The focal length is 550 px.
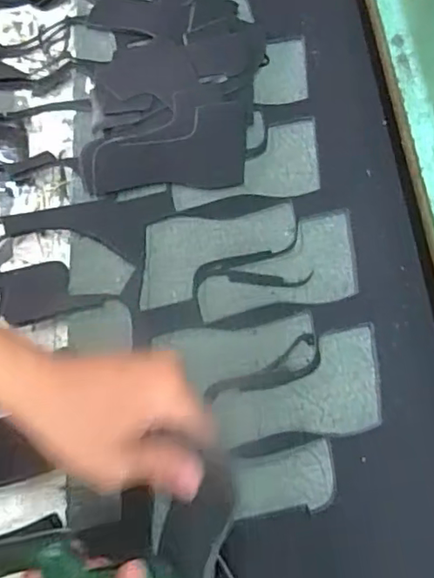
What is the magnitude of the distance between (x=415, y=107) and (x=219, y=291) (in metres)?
0.252

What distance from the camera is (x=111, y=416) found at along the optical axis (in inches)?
15.44

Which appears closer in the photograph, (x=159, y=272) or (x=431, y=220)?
(x=431, y=220)

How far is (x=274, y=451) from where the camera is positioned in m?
0.502

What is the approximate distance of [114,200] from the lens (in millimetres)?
563

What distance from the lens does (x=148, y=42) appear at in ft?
1.925

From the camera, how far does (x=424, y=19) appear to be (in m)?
0.441

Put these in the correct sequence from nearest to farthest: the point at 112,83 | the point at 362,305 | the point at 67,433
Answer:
1. the point at 67,433
2. the point at 362,305
3. the point at 112,83

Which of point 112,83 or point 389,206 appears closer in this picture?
point 389,206

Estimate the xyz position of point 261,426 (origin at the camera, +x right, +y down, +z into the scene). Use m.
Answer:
(0.042, 0.115, 0.519)

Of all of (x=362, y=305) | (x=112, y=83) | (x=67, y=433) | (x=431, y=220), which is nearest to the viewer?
(x=67, y=433)

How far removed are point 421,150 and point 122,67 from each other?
0.338 m

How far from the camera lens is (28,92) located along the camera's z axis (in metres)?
0.622

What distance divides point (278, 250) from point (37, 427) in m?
0.256

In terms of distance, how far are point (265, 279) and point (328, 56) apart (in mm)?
261

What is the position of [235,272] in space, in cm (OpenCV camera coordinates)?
(2.0, -1.9, 54.5)

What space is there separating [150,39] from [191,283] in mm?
276

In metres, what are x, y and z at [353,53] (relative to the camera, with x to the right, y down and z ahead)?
(0.149, -0.257, 0.555)

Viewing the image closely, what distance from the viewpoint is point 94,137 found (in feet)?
1.893

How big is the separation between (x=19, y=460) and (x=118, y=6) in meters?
0.466

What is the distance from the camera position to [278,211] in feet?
1.800

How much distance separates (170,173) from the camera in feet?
1.839

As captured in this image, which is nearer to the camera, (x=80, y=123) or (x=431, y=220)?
(x=431, y=220)
